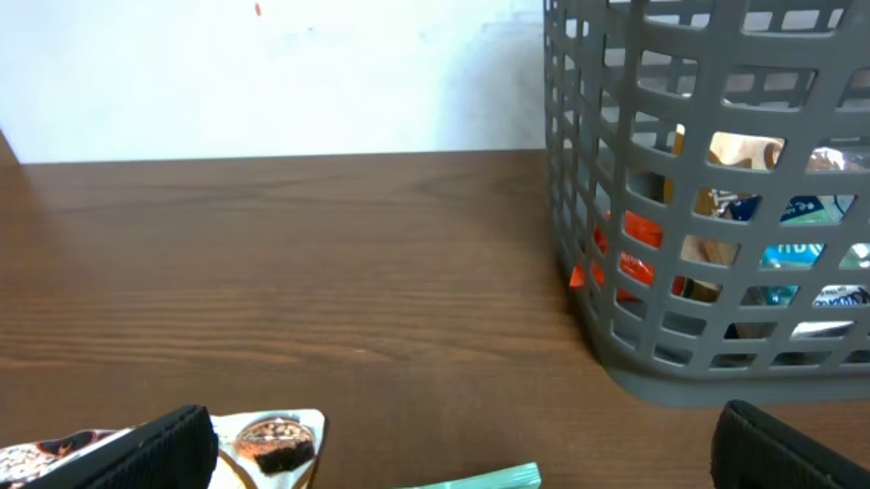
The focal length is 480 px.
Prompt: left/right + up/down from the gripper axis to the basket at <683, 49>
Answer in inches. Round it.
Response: right 3 inches and up 3 inches

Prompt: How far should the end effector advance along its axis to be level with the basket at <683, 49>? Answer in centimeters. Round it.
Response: 10 centimeters

